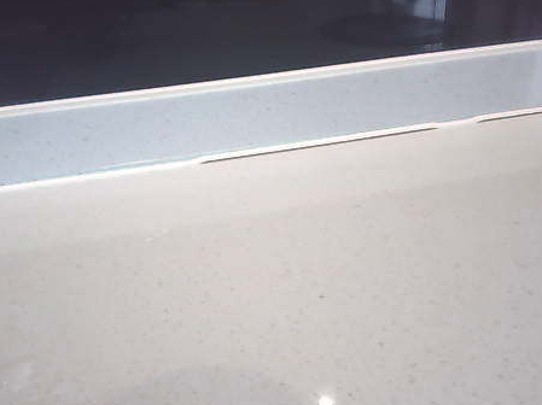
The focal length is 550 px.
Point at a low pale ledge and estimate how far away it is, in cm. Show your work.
Pixel: (226, 122)
Edges: (247, 79), (256, 148)
Size in the image = sqrt((256 - 247)^2 + (148 - 79)^2) = 70 px
True size ≈ 5.1 cm
Distance from the camera = focal length * true size / size in the image = 550 * 5.1 / 70 = 40.1 cm
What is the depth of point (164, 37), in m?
0.396
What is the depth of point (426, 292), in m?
0.270
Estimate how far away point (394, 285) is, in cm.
27.7
